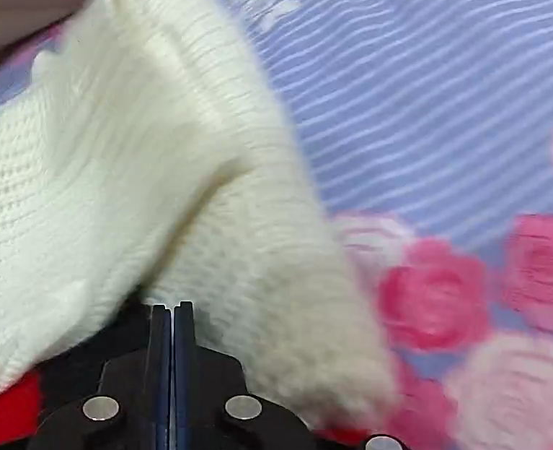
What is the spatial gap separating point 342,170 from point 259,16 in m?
0.092

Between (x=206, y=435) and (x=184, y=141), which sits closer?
(x=206, y=435)

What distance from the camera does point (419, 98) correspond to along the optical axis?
130mm

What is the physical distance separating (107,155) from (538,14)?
15.2cm

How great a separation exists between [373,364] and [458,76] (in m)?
0.089

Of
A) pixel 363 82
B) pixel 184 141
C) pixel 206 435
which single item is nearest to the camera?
pixel 206 435

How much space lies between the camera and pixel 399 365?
101 millimetres

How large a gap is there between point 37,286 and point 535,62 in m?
0.171

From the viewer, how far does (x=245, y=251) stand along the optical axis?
0.360 ft

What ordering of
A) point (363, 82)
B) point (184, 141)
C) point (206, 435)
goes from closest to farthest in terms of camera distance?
point (206, 435)
point (184, 141)
point (363, 82)

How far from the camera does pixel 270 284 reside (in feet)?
0.349

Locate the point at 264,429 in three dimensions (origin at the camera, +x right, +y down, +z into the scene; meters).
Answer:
(-0.001, 0.036, 0.073)

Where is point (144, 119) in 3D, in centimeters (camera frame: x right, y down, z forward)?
(-3.7, -3.0, 12.1)

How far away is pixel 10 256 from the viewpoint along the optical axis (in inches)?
5.15

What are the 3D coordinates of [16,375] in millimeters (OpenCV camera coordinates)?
(-80, 49, 119)

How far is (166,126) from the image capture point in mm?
118

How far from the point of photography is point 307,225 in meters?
0.112

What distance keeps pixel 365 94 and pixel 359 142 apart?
1.8 cm

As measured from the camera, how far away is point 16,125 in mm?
141

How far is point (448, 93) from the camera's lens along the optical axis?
0.127m

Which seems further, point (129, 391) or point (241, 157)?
point (241, 157)

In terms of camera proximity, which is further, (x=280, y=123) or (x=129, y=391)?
(x=280, y=123)

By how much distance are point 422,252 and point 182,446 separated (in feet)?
0.245
